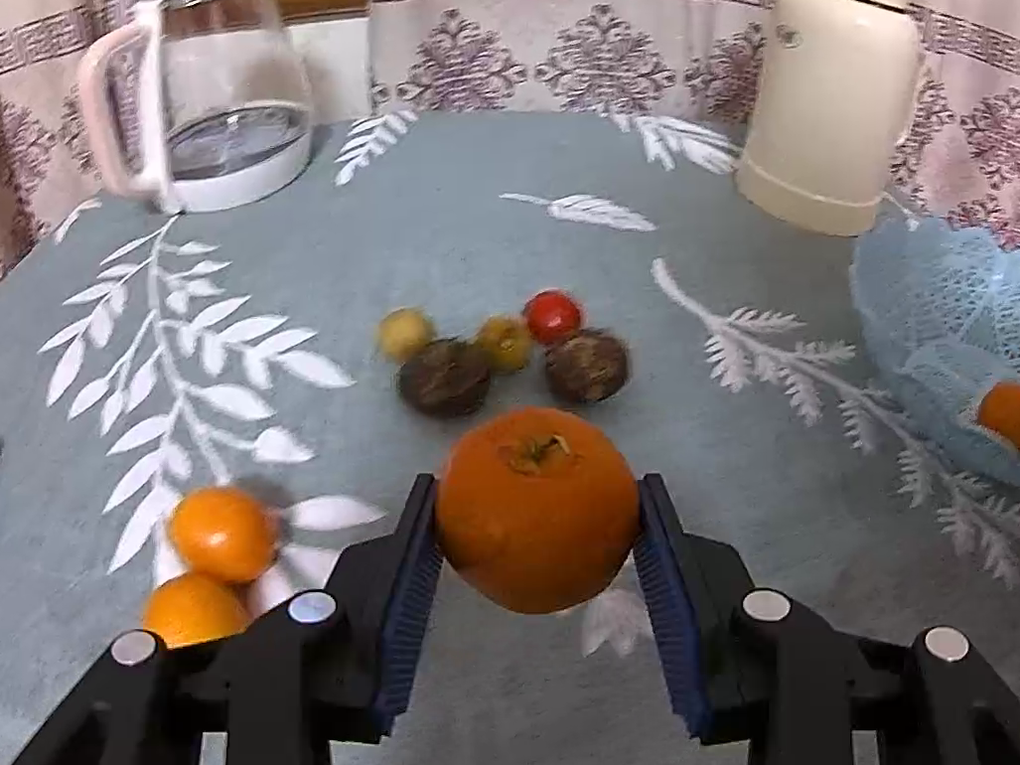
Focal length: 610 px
### To move the blue lattice basket at 962,314 toward the frame edge it is already nearest, should the wrist yaw right or left? Answer in JSON.
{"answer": "left"}

### Once the photo is flipped left to right, which side of the frame holds the blue lattice basket at 962,314, right or left? Answer in JSON.
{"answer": "left"}

